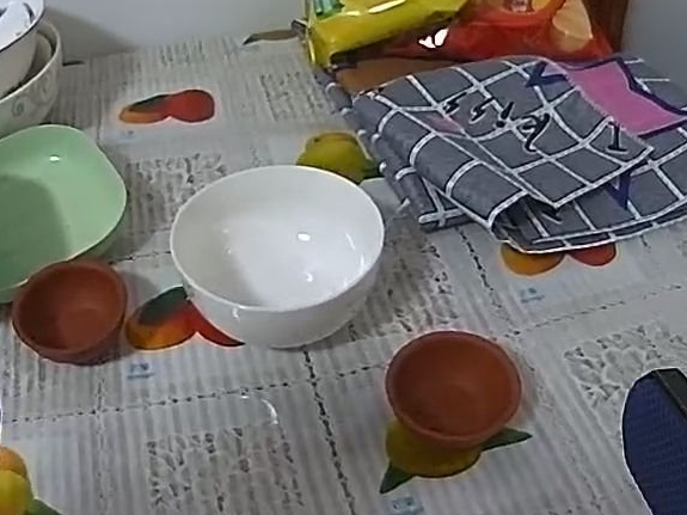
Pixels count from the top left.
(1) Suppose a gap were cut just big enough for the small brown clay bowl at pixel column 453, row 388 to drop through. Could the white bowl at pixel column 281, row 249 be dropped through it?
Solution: no
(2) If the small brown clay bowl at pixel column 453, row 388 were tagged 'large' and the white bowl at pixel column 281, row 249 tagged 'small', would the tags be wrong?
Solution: yes
